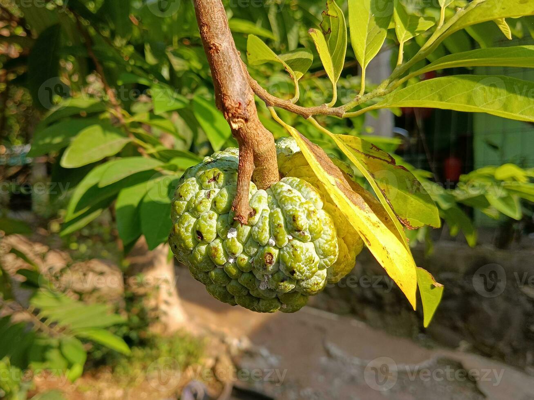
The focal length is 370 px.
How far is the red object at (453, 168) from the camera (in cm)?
125.6
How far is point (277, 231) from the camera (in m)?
0.160
